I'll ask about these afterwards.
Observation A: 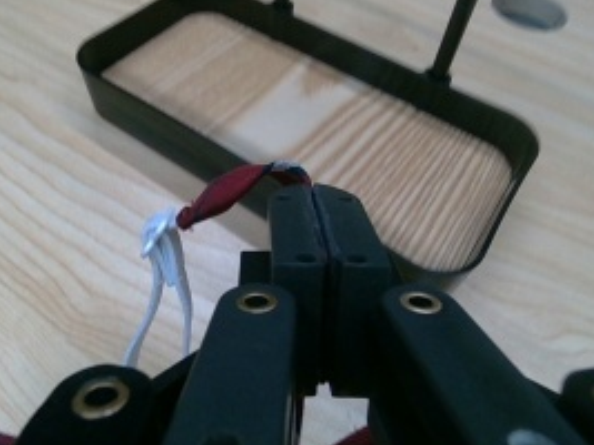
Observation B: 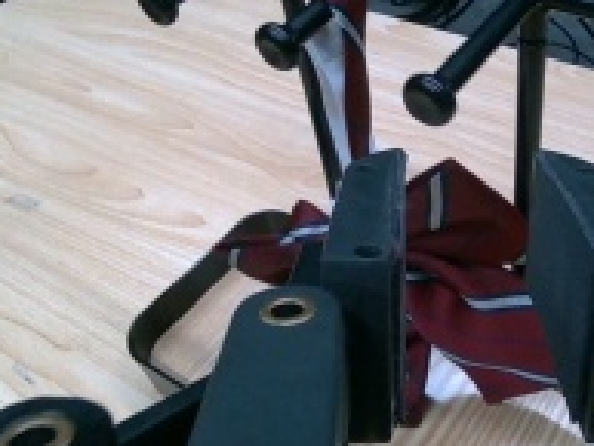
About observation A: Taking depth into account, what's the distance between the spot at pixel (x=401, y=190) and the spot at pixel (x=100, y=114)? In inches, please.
approximately 5.8 inches
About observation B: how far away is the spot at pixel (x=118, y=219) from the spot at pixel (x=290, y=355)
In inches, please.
approximately 13.9 inches
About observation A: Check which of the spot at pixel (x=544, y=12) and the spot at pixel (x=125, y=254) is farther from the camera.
the spot at pixel (x=544, y=12)
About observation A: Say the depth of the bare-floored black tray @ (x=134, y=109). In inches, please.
approximately 8.2 inches
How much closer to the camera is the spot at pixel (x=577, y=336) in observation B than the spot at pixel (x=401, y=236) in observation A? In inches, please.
4.7 inches
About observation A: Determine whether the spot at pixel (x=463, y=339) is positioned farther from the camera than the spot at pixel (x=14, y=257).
nope
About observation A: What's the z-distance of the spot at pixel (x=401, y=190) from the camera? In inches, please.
approximately 8.4 inches
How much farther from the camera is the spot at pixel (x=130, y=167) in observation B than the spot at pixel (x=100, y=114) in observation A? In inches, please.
8.1 inches
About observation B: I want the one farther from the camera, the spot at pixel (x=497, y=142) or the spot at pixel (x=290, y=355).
the spot at pixel (x=497, y=142)
